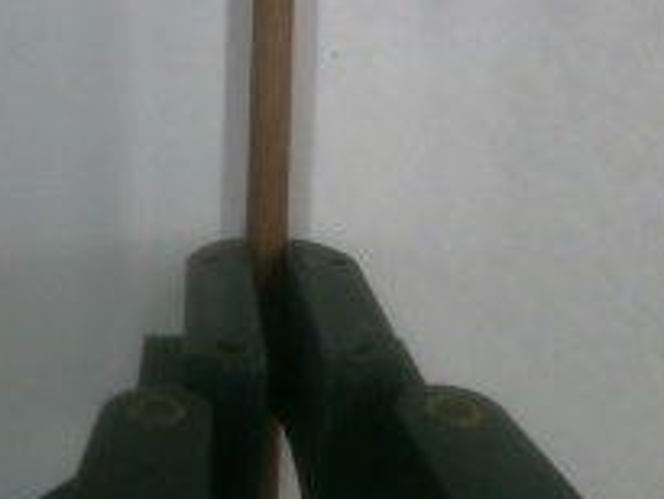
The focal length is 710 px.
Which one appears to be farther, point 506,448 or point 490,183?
point 490,183

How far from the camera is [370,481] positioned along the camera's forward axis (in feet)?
0.246

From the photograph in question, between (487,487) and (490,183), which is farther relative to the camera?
(490,183)

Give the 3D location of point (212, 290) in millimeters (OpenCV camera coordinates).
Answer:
(-14, 5, 83)

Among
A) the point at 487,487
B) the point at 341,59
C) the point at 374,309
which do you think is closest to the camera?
the point at 487,487

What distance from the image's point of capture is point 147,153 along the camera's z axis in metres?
0.107

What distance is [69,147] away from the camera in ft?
0.342

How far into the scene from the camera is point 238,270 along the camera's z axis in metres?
0.088

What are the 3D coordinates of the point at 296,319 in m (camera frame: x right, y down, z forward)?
(-0.005, 0.008, 0.086)

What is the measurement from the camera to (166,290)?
111 millimetres

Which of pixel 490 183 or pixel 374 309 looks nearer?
pixel 374 309

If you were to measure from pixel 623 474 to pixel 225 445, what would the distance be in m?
0.089

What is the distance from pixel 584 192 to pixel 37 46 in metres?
0.090

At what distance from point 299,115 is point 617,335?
66mm

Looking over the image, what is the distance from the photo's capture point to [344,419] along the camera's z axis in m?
0.073

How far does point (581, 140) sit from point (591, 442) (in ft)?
0.171

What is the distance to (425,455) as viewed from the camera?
0.065m

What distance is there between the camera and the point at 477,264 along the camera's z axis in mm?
121

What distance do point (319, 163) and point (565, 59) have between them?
1.63 inches

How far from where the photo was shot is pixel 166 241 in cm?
11.0

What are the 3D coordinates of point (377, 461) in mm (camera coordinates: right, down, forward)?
(4, 22, 75)

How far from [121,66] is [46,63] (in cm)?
1.1

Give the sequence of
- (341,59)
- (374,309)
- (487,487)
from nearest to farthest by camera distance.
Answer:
(487,487)
(374,309)
(341,59)
